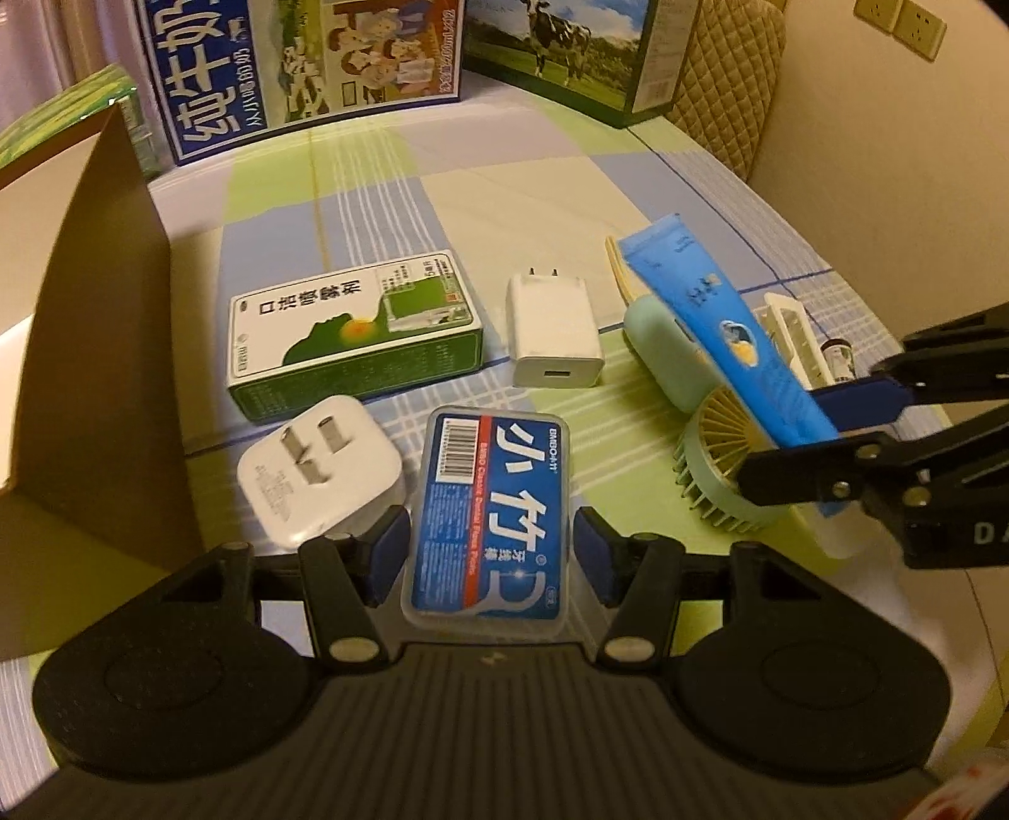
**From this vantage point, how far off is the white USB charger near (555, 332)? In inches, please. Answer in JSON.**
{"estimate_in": 8.3}

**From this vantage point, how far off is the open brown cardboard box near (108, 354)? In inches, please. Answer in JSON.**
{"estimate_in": 5.0}

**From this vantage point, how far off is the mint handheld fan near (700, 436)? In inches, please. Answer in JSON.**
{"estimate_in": 7.1}

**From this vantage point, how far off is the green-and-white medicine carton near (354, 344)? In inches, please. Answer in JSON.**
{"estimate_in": 7.5}

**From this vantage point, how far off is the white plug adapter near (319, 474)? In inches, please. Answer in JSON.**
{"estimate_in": 6.4}

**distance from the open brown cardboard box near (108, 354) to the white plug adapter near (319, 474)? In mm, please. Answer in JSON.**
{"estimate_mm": 95}

